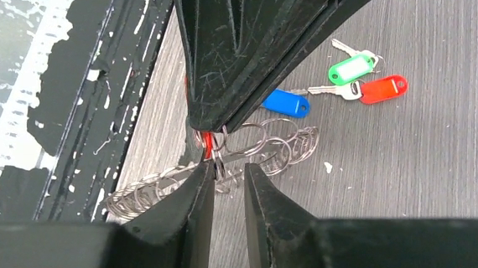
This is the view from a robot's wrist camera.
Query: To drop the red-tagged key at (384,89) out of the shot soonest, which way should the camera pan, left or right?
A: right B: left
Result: B: left
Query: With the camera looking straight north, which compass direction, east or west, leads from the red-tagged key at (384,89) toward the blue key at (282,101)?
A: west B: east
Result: A: west
